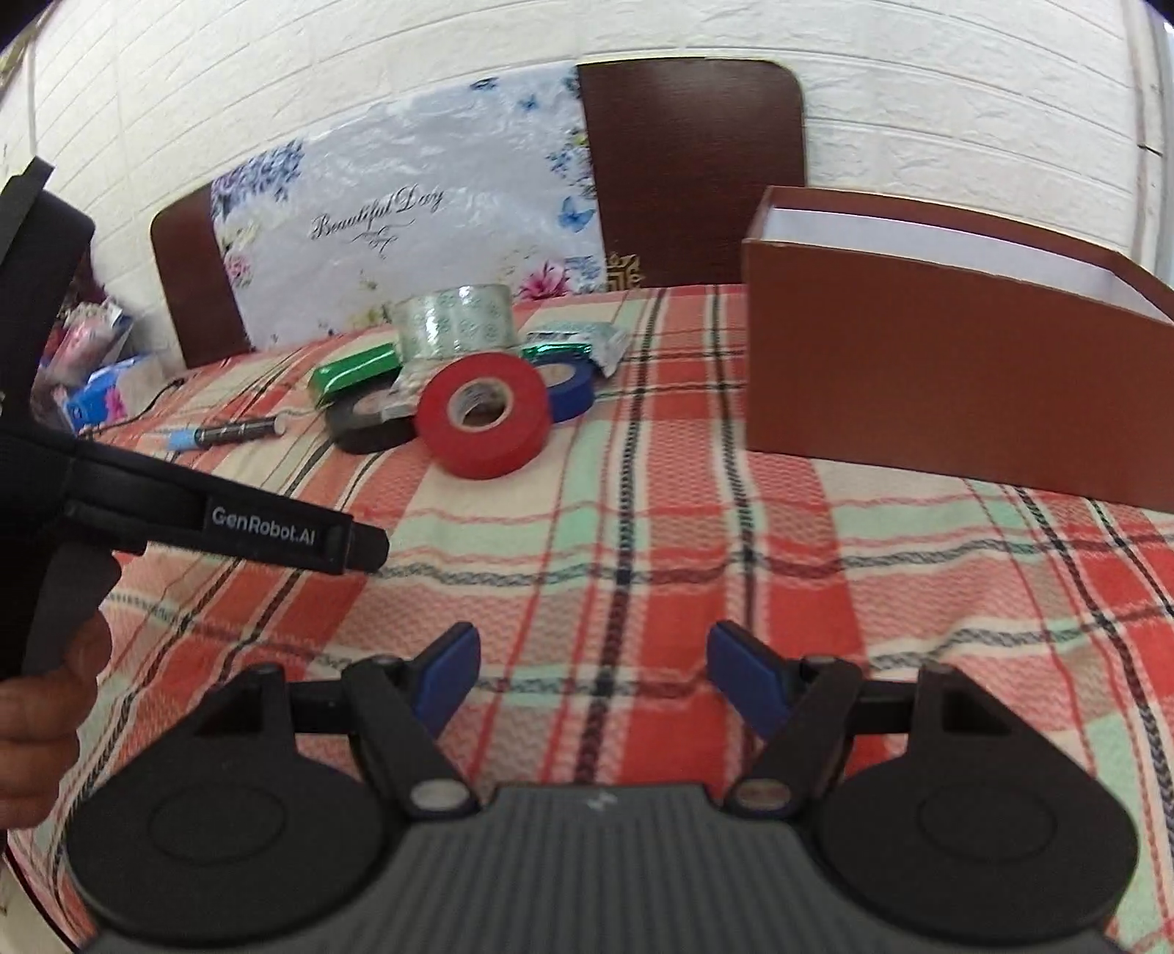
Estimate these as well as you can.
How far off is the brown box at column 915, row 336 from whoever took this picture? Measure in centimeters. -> around 17.6 cm
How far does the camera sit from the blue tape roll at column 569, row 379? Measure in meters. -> around 0.310 m
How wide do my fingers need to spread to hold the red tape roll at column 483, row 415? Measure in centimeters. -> around 6.8 cm
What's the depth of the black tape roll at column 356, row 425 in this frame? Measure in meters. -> around 0.296 m
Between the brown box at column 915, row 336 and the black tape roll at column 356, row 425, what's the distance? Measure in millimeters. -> around 289 mm
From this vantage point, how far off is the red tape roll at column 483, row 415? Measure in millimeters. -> around 283 mm
